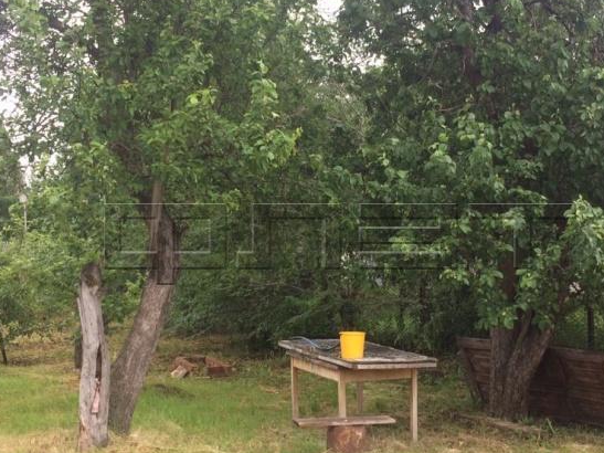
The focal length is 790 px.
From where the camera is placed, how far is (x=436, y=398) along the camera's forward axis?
9614 mm

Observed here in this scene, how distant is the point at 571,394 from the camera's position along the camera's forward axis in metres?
7.79

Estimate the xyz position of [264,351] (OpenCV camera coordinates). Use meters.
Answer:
(-0.62, 2.11, 13.43)

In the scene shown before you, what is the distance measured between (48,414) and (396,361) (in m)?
4.13

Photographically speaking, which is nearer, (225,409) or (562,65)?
(562,65)

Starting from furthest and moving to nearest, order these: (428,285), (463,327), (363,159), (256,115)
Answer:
1. (463,327)
2. (428,285)
3. (363,159)
4. (256,115)

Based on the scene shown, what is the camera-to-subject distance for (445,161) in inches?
235

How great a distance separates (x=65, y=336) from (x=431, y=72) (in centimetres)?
1030

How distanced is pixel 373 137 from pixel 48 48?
302 cm

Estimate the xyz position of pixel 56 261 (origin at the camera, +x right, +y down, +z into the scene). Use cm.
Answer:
(-237, 33, 781)

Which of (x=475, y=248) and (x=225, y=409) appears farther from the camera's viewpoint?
(x=225, y=409)

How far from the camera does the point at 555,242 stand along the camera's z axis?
21.7 feet

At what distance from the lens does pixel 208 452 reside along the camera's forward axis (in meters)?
6.45

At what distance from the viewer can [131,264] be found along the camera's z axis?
7134mm

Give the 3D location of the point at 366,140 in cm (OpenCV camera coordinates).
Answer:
(62, -82, 756)

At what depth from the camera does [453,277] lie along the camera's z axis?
6357mm

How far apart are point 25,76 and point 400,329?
20.4 ft

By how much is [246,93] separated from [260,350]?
7358mm

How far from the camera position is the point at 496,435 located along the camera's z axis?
7539mm

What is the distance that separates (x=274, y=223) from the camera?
7.54 meters

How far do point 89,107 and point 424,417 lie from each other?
4.78m

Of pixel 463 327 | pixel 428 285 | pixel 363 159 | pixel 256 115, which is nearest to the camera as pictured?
pixel 256 115

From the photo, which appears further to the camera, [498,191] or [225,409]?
[225,409]
